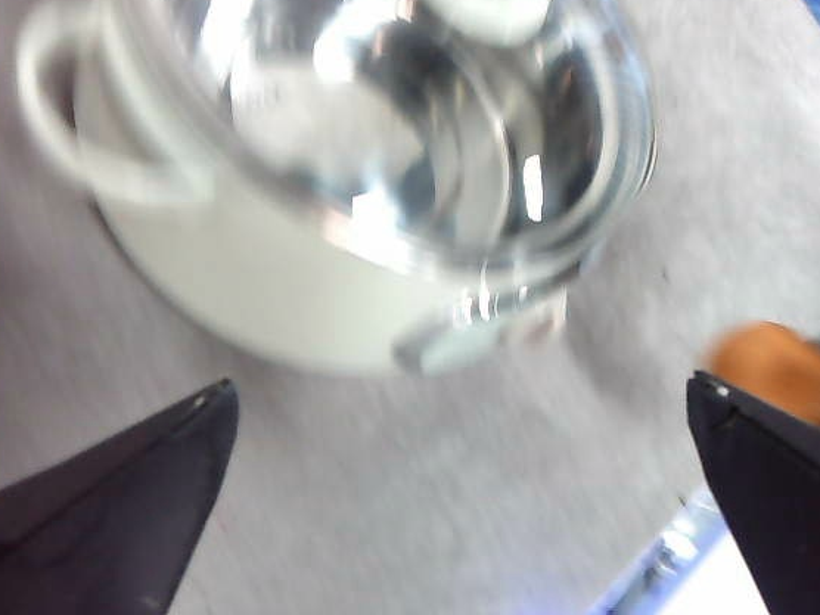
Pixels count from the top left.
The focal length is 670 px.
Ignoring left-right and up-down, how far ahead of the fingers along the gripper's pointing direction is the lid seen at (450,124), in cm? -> 29.2 centimeters
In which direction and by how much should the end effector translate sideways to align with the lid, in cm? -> 0.8 centimeters to the left
